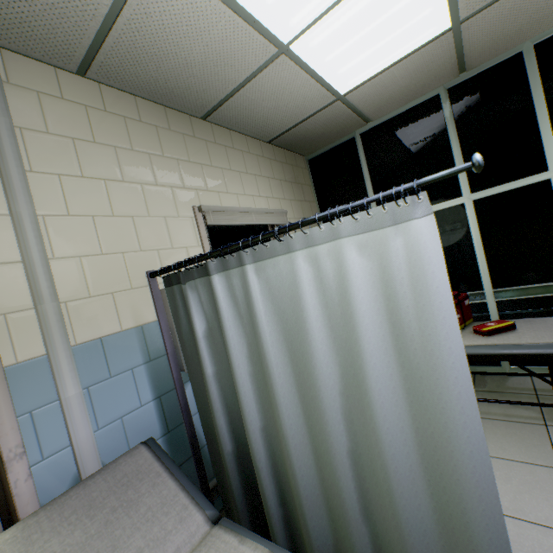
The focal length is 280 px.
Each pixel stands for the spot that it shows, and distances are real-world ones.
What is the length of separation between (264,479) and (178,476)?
17.4 inches

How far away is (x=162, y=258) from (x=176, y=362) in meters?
0.80

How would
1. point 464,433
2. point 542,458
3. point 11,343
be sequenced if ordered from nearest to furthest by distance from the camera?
point 464,433
point 11,343
point 542,458

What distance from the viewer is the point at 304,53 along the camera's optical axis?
2.09 m

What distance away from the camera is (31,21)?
1424 mm

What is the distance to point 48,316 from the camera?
4.76ft

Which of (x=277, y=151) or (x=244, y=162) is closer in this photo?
(x=244, y=162)

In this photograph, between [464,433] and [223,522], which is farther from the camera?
[223,522]

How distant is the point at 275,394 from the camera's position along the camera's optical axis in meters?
1.22

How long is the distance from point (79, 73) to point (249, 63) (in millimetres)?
1149

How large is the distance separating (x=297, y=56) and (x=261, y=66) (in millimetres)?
288

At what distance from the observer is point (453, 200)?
3.15m

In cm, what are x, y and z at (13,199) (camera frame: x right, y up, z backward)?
(-135, 40, -142)

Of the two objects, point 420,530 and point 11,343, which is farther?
point 11,343

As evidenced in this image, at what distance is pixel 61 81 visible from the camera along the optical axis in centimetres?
174

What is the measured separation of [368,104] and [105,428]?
374 centimetres

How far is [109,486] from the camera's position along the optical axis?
4.22 ft

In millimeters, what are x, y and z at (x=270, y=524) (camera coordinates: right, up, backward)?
(-27, -1201, -1342)

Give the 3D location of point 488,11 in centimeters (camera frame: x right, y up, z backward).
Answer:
(163, 203, -212)

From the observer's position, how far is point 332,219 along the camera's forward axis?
407cm

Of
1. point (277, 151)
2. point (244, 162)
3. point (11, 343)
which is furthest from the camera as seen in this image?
point (277, 151)

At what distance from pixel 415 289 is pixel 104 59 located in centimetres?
224

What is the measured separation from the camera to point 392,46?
7.36ft
